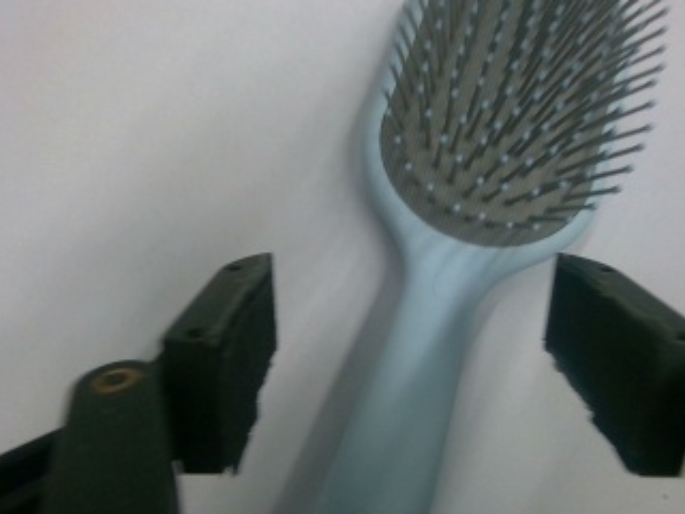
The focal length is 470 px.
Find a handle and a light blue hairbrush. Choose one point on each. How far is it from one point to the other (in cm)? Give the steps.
Handle: pixel (384, 474), depth ~ 8.7 cm
Light blue hairbrush: pixel (519, 76), depth ~ 9.7 cm
Offset in the image plane ~ 8.4 cm
Depth offset = 9.7 - 8.7 = 1.0 cm
Total distance = sqrt(offset in the image plane**2 + depth offset**2) = sqrt(8.4**2 + 1.0**2) = 8.5 cm
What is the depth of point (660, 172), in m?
0.153
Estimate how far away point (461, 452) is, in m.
0.128
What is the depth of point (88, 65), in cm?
15.0
